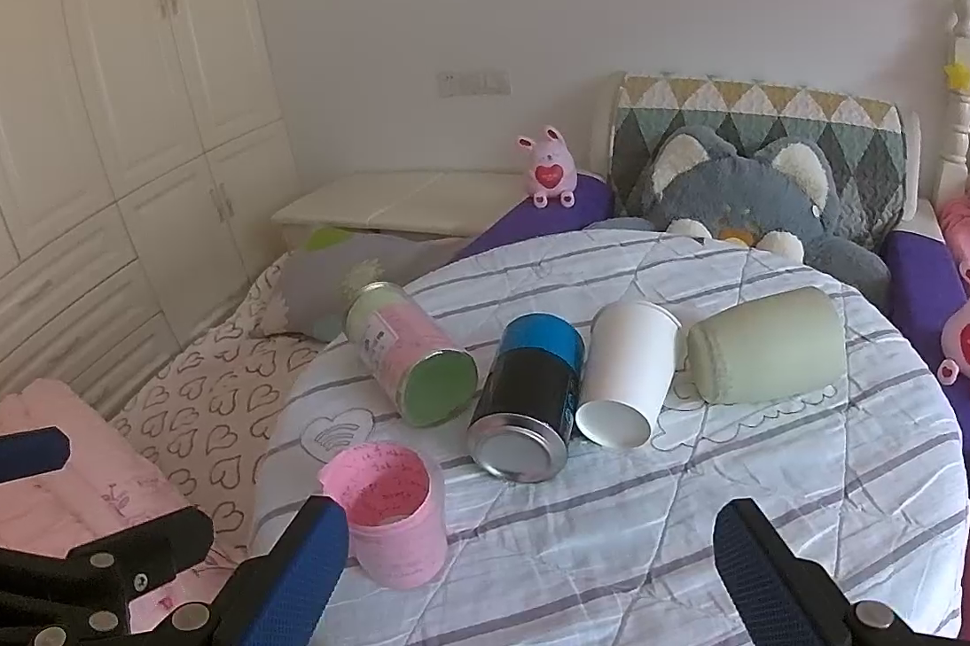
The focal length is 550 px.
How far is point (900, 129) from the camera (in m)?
0.892
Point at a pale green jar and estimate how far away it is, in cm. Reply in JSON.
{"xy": [770, 344], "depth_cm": 35.7}
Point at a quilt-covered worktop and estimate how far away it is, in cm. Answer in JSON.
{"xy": [626, 605], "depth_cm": 27.6}
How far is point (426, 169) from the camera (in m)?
1.777
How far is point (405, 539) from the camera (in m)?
0.271
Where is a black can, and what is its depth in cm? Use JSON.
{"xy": [526, 393], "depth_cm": 34.3}
